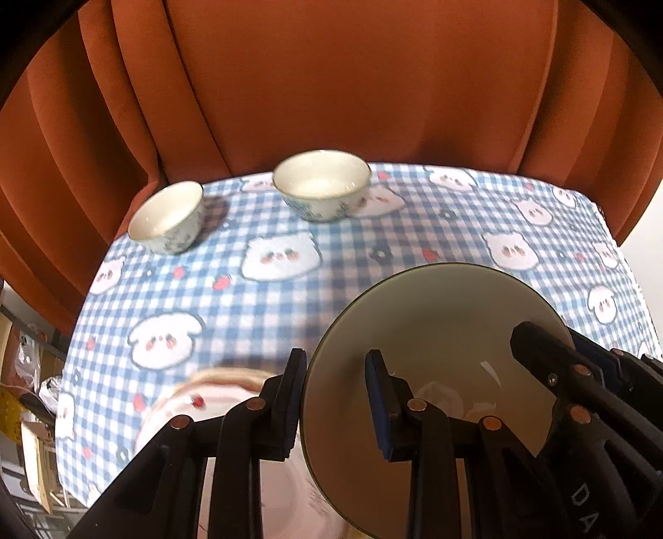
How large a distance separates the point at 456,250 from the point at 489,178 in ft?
0.800

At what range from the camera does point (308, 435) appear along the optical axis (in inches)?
3.28

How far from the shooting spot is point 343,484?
0.079 metres

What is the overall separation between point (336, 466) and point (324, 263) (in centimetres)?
24.4

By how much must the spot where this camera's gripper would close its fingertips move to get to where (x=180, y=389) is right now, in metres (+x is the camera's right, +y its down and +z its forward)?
(-0.131, 0.050, 0.047)

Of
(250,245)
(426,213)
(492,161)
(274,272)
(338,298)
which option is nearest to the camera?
(338,298)

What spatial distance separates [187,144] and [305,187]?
0.237m

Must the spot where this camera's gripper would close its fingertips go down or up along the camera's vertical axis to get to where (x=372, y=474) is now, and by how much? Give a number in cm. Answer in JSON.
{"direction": "down", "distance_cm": 4.8}

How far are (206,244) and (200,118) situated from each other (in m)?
0.218

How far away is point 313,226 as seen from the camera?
1.131 feet

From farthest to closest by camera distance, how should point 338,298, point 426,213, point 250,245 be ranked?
point 426,213 > point 250,245 > point 338,298

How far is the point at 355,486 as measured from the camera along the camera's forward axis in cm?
8.2

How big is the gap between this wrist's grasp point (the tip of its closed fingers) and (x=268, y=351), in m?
0.135

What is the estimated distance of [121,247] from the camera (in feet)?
1.152

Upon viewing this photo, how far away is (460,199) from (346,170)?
203 mm

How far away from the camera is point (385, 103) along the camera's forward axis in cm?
32.3

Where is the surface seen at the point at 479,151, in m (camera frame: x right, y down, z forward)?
(0.283, -0.270, 0.385)

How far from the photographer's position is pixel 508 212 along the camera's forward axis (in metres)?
0.366

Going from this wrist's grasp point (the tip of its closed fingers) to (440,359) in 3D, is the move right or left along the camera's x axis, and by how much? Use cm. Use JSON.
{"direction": "right", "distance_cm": 5.7}

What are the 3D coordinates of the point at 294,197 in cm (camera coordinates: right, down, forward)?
(-4.4, -10.4, 27.2)

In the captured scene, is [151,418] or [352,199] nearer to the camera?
[151,418]

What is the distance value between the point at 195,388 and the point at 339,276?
0.638ft

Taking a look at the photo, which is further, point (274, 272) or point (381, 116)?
point (381, 116)

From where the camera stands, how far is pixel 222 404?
16.9 cm

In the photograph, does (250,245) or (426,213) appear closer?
(250,245)

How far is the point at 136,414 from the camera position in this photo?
0.654 ft

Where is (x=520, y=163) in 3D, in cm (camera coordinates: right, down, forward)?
(40.4, -27.6, 39.3)
